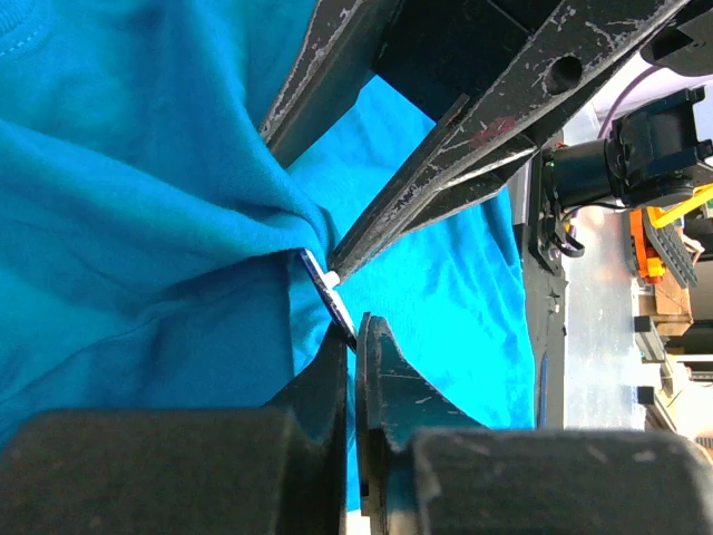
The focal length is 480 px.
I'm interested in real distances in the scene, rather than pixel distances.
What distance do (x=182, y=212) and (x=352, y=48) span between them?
0.069 meters

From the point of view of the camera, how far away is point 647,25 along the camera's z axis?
0.104 meters

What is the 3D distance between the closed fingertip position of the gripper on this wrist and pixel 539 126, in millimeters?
85

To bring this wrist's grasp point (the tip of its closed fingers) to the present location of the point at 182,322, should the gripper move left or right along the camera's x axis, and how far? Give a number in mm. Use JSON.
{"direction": "left", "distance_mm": 54}

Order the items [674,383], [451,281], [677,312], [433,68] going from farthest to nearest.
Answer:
[677,312]
[674,383]
[451,281]
[433,68]

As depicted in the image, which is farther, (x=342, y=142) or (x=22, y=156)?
(x=342, y=142)

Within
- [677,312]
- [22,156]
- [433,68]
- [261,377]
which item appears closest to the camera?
[22,156]

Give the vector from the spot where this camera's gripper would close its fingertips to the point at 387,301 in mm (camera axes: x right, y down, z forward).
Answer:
(14, -2, 102)

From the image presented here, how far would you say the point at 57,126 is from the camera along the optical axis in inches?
5.15

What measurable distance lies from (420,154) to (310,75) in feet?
0.125

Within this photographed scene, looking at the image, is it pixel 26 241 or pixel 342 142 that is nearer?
pixel 26 241

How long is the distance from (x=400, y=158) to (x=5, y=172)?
0.669ft

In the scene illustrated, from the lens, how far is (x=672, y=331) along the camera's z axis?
4.186ft

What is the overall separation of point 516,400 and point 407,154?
0.641 feet

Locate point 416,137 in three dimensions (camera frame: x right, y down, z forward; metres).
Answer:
(0.037, -0.080, 0.298)

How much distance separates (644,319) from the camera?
2.749 ft

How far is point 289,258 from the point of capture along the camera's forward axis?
14.3cm

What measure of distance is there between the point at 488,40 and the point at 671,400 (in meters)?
1.083

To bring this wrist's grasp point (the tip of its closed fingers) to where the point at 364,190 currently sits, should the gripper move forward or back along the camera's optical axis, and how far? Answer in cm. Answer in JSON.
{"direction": "forward", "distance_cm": 9.6}

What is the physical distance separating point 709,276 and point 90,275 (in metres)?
5.331

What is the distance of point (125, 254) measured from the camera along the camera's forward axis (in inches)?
4.93

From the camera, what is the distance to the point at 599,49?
108 millimetres

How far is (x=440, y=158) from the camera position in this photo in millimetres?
126

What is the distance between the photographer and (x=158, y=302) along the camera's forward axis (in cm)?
14.3

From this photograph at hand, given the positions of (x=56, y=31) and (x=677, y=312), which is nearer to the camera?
(x=56, y=31)

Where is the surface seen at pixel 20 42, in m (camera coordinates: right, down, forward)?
(-0.084, -0.056, 0.120)

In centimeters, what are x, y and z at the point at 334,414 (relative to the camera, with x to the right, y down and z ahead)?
(-0.3, 2.4, 7.8)
